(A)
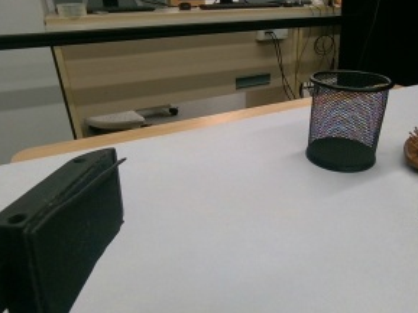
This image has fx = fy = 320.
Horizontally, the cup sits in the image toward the right.
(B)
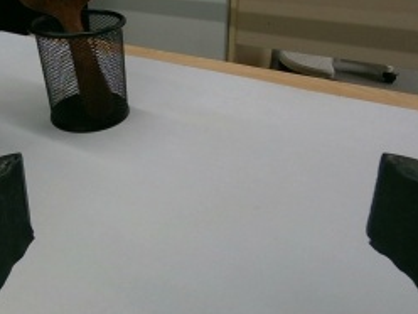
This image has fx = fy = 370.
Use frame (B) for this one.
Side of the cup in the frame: left.
